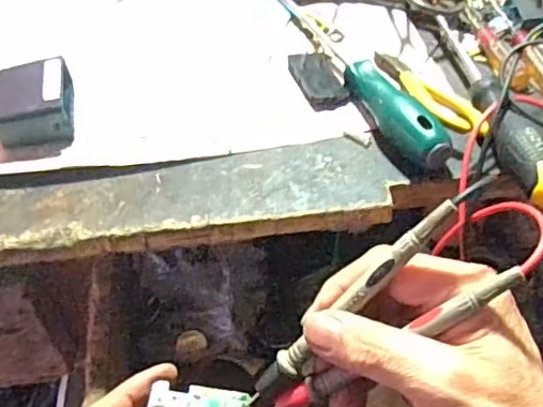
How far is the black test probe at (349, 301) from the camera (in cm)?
27.8
